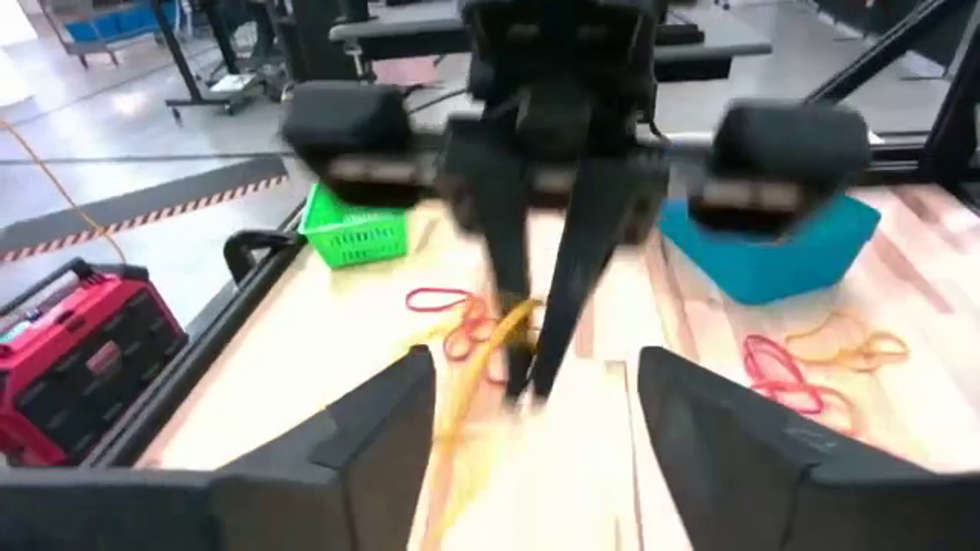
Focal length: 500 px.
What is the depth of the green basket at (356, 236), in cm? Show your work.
Physical size ~ 11.6 cm
Edge pixels: (304, 218), (406, 252)
Size in the image = sqrt((406 - 304)**2 + (252 - 218)**2) = 108 px
Distance from the camera = focal length * physical size / size in the image = 500 * 11.6 / 108 = 53.7 cm
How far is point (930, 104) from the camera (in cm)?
269.6
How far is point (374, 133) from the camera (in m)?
0.170
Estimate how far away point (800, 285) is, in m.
0.420
